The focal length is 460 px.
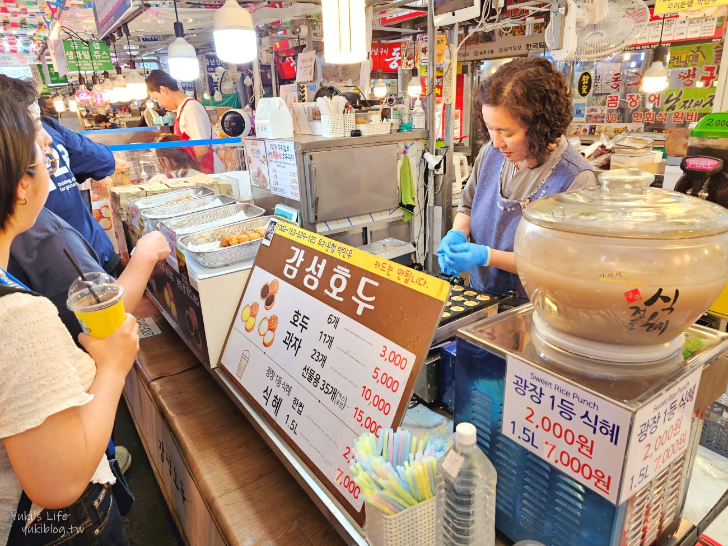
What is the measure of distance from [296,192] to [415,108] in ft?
5.12

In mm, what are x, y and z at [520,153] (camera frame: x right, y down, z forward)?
(589, -451, 1729)

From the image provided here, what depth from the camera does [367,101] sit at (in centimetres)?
375

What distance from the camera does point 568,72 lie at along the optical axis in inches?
321

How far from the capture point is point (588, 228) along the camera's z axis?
2.42ft

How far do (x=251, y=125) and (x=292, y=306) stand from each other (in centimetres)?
483

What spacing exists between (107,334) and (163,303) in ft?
3.97

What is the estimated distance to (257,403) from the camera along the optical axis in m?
1.38

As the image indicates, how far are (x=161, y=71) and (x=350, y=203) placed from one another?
3399 millimetres

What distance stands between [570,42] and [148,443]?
11.7 ft

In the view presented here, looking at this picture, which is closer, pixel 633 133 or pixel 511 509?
pixel 511 509

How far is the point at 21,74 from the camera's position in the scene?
1531cm

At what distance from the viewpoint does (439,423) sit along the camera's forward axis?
127 cm

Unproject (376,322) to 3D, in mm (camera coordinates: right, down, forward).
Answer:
(29, 114, 1062)

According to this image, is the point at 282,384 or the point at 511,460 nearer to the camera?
the point at 511,460

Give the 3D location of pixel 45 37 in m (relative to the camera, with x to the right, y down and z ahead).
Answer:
(-7.52, -5.55, 10.84)

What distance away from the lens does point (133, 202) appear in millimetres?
2637

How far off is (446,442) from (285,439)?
0.52 metres

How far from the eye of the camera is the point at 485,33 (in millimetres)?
8695

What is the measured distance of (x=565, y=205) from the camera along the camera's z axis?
87 centimetres

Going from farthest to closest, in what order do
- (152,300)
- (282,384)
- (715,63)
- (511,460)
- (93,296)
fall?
1. (715,63)
2. (152,300)
3. (282,384)
4. (93,296)
5. (511,460)

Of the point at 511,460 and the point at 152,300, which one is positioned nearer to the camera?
the point at 511,460

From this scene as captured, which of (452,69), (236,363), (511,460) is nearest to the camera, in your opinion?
(511,460)
